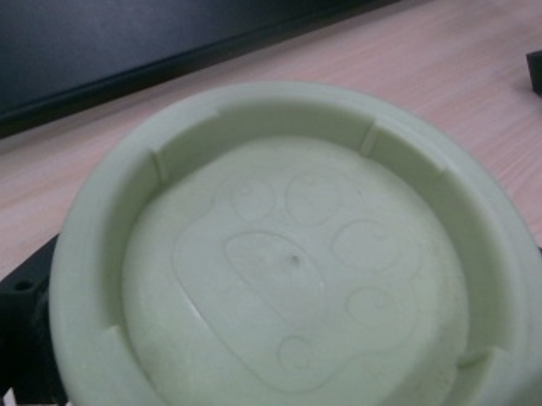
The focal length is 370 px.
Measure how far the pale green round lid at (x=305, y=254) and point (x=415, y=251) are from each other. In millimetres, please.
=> About 23 mm apart.
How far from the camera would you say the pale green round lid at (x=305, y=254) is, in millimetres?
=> The depth is 77 mm.
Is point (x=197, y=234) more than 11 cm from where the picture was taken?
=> No.
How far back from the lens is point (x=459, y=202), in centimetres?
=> It's 8.0 cm away.
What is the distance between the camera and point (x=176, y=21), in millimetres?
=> Its depth is about 215 mm.
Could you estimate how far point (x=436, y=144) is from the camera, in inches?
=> The camera is 3.3 in from point (x=436, y=144).
